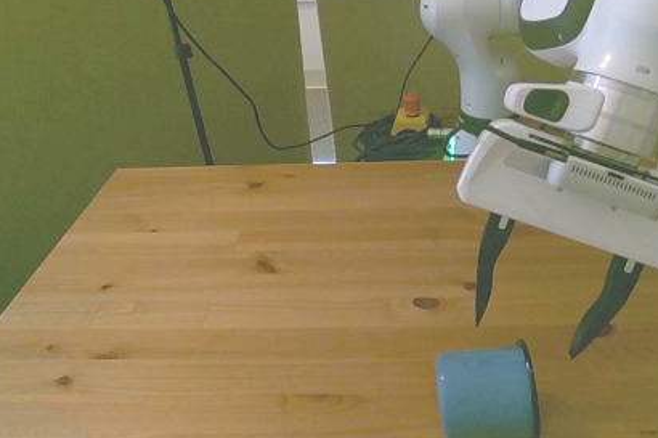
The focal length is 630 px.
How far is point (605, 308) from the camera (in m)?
0.52
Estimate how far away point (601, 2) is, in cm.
47.7
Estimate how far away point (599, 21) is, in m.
0.47
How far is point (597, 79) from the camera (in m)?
0.47
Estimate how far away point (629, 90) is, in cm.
45.6
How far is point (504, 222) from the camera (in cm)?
51.7
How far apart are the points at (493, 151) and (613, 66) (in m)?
0.11
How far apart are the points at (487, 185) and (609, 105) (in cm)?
11.0
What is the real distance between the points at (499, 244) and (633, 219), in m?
0.11
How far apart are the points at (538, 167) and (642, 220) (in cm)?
9.2
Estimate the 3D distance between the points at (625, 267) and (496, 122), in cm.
15.9
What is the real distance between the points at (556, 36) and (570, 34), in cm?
1.4
